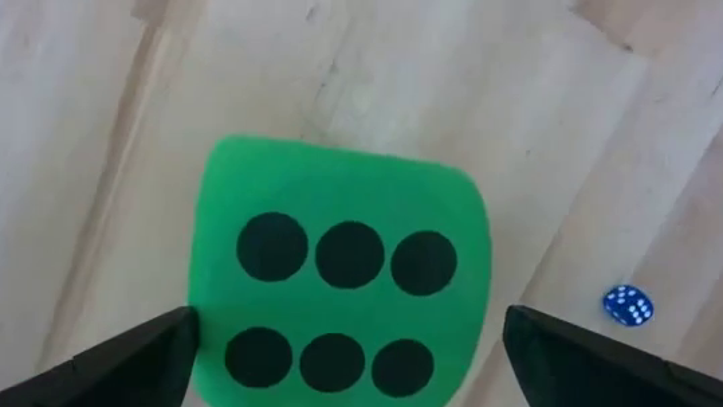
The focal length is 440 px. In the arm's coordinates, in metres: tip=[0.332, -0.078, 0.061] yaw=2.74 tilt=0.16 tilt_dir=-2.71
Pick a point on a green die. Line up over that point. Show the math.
Green die: pixel (340, 276)
Where the gripper would land: (355, 321)
Gap right in the picture ≈ -0.005 m
Gap up in the picture ≈ 0.015 m
Picture right, in the arm's axes = (cos(yaw), sin(yaw)) = (cos(2.74), sin(2.74)) = (-0.920, 0.391)
Picture up, in the arm's axes = (-sin(yaw), cos(yaw)) = (-0.391, -0.920)
Move = gap right · picture right + gap up · picture up = -0.005 · (-0.920, 0.391) + 0.015 · (-0.391, -0.920) = (-0.001, -0.016) m
Target = tip + move = (0.332, -0.078) + (-0.001, -0.016) = (0.331, -0.094) m
Length of the move = √((-0.001)² + (-0.016)²) = 0.016 m
Lined up to begin with (within 0.02 m)? 0.016 < 0.02, so yes
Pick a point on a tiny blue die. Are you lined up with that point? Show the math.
Tiny blue die: pixel (628, 304)
Where the gripper would land: (355, 321)
Gap right in the picture ≈ 0.140 m
Gap up in the picture ≈ -0.028 m (measured in the arm's xy plane; from this camera angle, the point appears above the landing spot)
Picture right, in the arm's axes = (cos(yaw), sin(yaw)) = (cos(2.74), sin(2.74)) = (-0.920, 0.391)
Picture up, in the arm's axes = (-sin(yaw), cos(yaw)) = (-0.391, -0.920)
Move = gap right · picture right + gap up · picture up = 0.140 · (-0.920, 0.391) + (-0.028) · (-0.391, -0.920) = (-0.118, 0.081) m
Target = tip + move = (0.332, -0.078) + (-0.118, 0.081) = (0.214, 0.003) m
Length of the move = √((-0.118)² + 0.081²) = 0.143 m
Lined up (within 0.02 m)? 0.143 ≥ 0.02, so no
